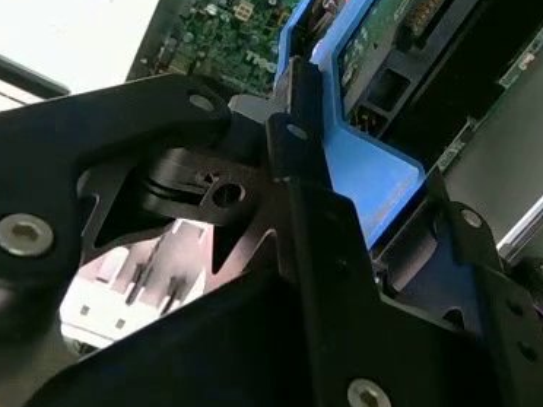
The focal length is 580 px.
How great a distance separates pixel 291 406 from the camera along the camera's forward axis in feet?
0.23

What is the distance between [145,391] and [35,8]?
268mm

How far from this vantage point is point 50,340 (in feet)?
0.25

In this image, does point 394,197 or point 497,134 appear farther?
point 497,134

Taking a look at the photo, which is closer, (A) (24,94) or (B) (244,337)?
(B) (244,337)

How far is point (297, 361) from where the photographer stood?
73mm

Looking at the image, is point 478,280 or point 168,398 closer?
point 168,398

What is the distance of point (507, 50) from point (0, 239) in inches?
4.31

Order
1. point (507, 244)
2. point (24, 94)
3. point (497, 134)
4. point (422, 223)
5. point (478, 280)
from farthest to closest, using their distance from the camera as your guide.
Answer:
1. point (497, 134)
2. point (507, 244)
3. point (24, 94)
4. point (422, 223)
5. point (478, 280)

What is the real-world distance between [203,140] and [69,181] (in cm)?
3.1

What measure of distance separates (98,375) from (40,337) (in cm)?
1.4

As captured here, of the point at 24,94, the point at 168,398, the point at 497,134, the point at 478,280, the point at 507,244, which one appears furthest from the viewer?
the point at 497,134

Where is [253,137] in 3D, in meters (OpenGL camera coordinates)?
(-0.004, 0.014, -0.119)

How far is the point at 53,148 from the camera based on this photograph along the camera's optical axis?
8.5 centimetres

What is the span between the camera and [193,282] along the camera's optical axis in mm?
590

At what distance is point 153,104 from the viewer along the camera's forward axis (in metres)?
0.10

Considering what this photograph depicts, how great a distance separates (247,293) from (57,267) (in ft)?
0.08

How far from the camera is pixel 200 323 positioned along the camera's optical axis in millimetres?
76

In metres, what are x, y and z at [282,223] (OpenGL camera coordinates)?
(0.002, -0.003, -0.093)

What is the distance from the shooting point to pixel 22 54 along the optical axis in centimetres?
29.9

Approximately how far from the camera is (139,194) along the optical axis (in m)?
0.11

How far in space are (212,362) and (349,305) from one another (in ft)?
0.07

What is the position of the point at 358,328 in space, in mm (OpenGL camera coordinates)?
(12, -16, -77)
